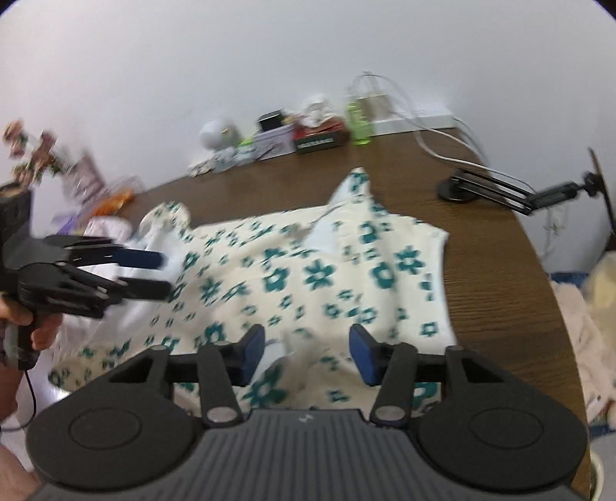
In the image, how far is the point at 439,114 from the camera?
0.48m

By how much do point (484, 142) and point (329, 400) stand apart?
62.2 cm

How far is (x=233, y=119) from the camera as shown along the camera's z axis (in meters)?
0.65

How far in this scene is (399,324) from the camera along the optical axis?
0.20 meters

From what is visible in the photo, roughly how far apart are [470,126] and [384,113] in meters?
0.20

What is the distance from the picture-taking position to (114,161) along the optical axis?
2.683ft

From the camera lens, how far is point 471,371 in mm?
76

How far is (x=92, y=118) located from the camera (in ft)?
2.30

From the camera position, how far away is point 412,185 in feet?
1.16

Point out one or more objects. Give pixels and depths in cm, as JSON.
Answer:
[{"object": "brown table", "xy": [481, 278], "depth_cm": 21.6}, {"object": "red box", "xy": [320, 137], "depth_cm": 54.2}, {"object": "black stand", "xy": [485, 189], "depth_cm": 28.0}, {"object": "tin box", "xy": [273, 143], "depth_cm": 59.9}, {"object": "green bottle", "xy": [358, 120], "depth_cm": 50.2}, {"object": "white robot toy", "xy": [216, 133], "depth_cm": 62.3}]

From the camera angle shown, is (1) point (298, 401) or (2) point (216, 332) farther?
(2) point (216, 332)

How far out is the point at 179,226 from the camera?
15.87 inches

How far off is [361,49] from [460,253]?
482 mm

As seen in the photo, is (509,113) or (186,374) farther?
(509,113)

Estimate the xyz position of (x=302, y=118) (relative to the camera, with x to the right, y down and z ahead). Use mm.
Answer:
(-18, -305, 553)

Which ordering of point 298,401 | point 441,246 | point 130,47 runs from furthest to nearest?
point 130,47 → point 441,246 → point 298,401

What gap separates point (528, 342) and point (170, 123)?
0.89 meters

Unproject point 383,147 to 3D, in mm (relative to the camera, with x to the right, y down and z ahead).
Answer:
(130, -205, 474)
